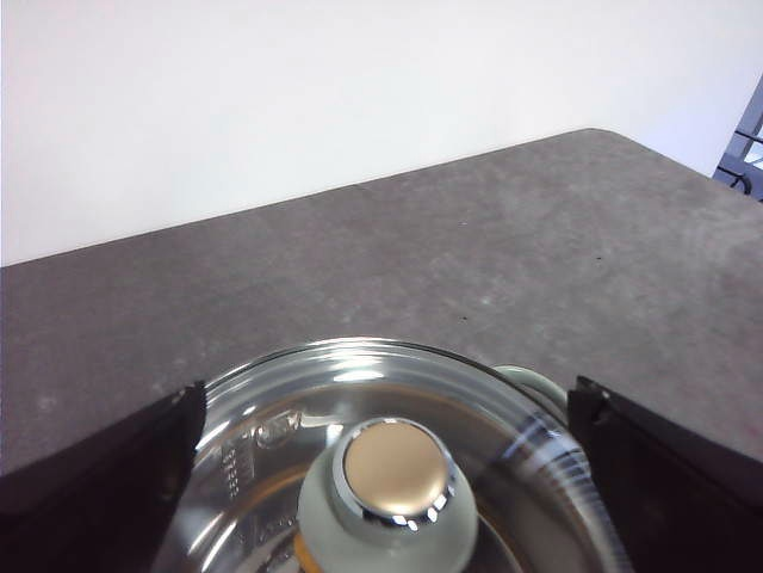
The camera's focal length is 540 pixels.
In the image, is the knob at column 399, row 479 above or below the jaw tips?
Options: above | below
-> below
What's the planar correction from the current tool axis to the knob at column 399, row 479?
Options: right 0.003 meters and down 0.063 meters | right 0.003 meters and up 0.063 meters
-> right 0.003 meters and down 0.063 meters
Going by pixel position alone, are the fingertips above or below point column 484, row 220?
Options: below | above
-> below
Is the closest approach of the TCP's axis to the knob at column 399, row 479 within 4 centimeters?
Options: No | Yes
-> No
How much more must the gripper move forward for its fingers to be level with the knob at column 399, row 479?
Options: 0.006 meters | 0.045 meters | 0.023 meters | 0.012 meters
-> 0.045 meters
